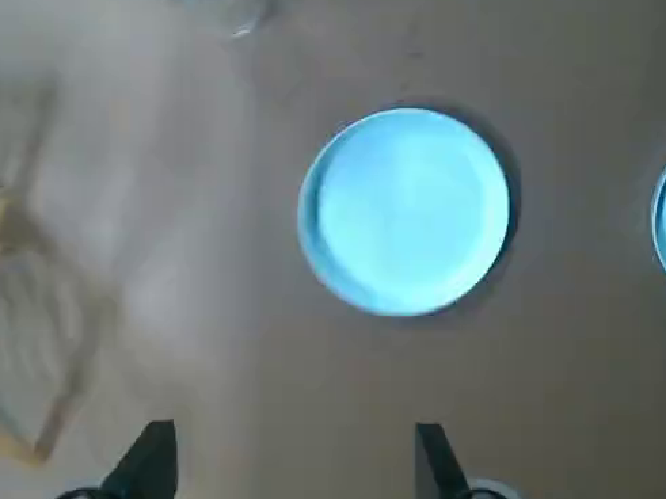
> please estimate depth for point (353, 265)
49.8 cm
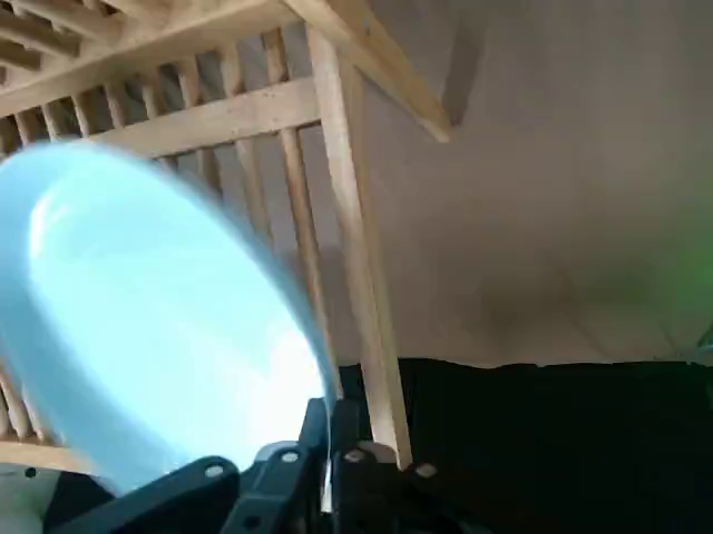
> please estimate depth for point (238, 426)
18.0 cm
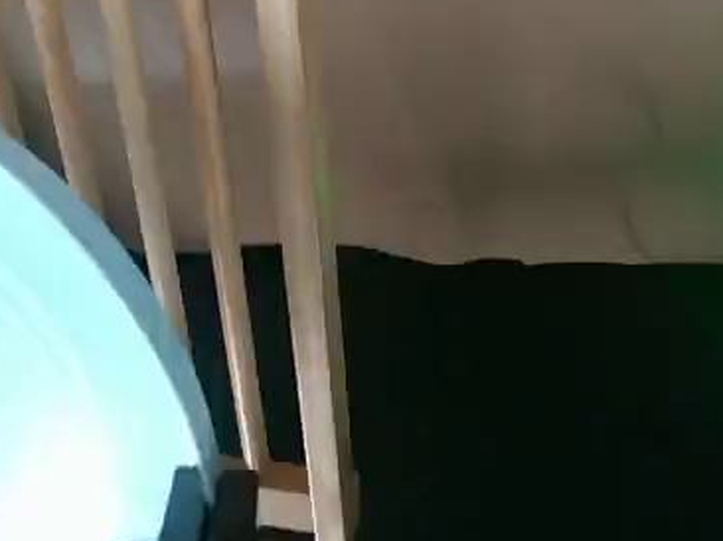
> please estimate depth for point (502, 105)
49.5 cm
